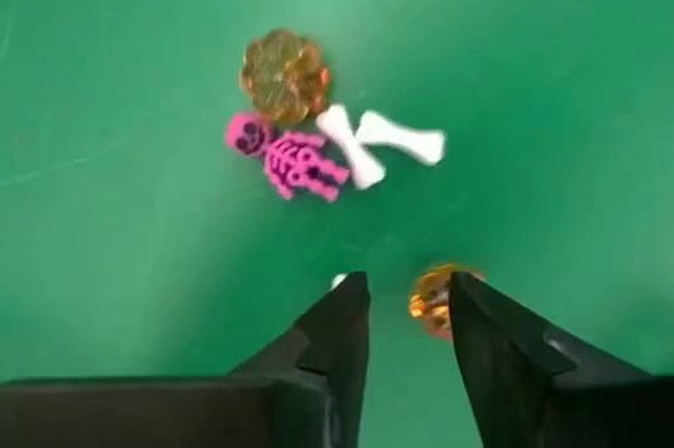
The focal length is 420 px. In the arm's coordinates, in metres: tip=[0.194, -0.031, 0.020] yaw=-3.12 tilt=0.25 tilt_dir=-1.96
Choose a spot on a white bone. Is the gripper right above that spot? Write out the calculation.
White bone: at (333, 120)
Spot straight below the gripper: (399, 278)
Offset right in the picture ~ -0.018 m
Offset up in the picture ~ 0.045 m
Picture right, in the arm's axes = (cos(yaw), sin(yaw)) = (cos(-3.12), sin(-3.12)) = (-1.000, -0.022)
Picture up, in the arm's axes = (-sin(yaw), cos(yaw)) = (0.022, -1.000)
Move = offset right * picture right + offset up * picture up = -0.018 * (-1.000, -0.022) + 0.045 * (0.022, -1.000) = (0.019, -0.045) m
Target = tip + move = (0.194, -0.031) + (0.019, -0.045) = (0.213, -0.076) m
Distance to move = sqrt(0.019**2 + (-0.045)**2) = 0.049 m
Lined up (within 0.02 m)? 0.049 >= 0.02, so no
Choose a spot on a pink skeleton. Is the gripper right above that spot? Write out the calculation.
Pink skeleton: at (298, 169)
Spot straight below the gripper: (399, 278)
Offset right in the picture ~ -0.028 m
Offset up in the picture ~ 0.033 m
Picture right, in the arm's axes = (cos(yaw), sin(yaw)) = (cos(-3.12), sin(-3.12)) = (-1.000, -0.022)
Picture up, in the arm's axes = (-sin(yaw), cos(yaw)) = (0.022, -1.000)
Move = offset right * picture right + offset up * picture up = -0.028 * (-1.000, -0.022) + 0.033 * (0.022, -1.000) = (0.029, -0.032) m
Target = tip + move = (0.194, -0.031) + (0.029, -0.032) = (0.223, -0.063) m
Distance to move = sqrt(0.029**2 + (-0.032)**2) = 0.043 m
Lined up (within 0.02 m)? 0.043 >= 0.02, so no
